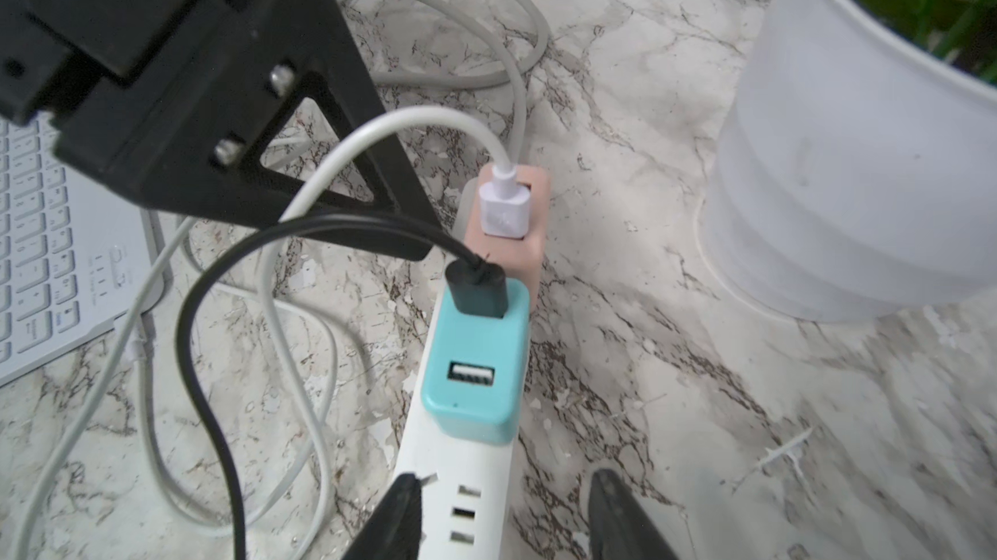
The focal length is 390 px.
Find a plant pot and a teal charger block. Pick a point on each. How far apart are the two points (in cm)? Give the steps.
Plant pot: pixel (873, 208), depth ≈ 11.2 cm
Teal charger block: pixel (471, 392), depth ≈ 10.1 cm
Offset across the image ≈ 12.5 cm
Depth offset = 11.2 - 10.1 = 1.1 cm
Total distance = √(offset across the image² + depth offset²) = √(12.5² + 1.1²) = 12.5 cm
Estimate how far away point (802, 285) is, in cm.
15.3
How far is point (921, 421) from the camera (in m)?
0.161
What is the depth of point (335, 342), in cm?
18.1
